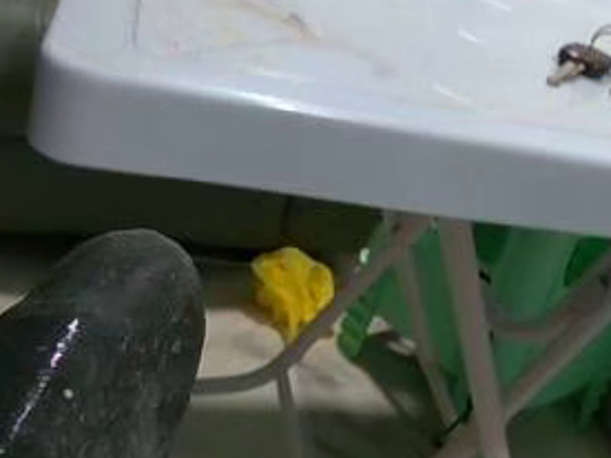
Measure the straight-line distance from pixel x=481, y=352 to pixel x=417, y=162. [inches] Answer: 14.8
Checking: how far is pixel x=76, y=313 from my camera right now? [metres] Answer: 0.079
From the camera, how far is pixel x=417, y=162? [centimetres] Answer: 38.5
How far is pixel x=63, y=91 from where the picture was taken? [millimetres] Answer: 351
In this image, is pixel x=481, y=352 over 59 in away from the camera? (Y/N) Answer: N
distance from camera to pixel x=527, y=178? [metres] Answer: 0.398
